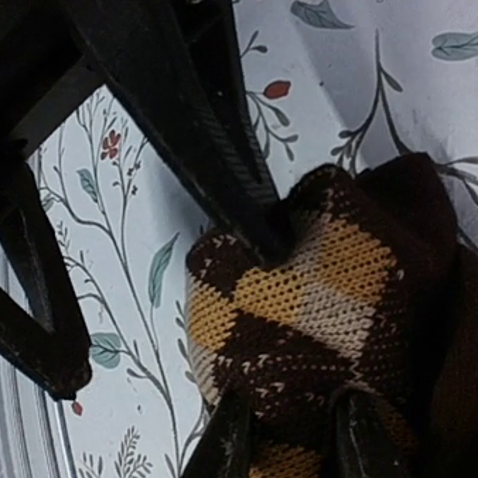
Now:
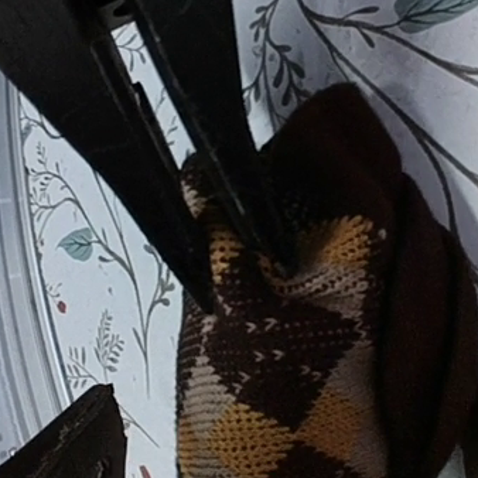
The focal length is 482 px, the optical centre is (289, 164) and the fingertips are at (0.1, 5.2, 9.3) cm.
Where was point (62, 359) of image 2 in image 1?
[74, 463]
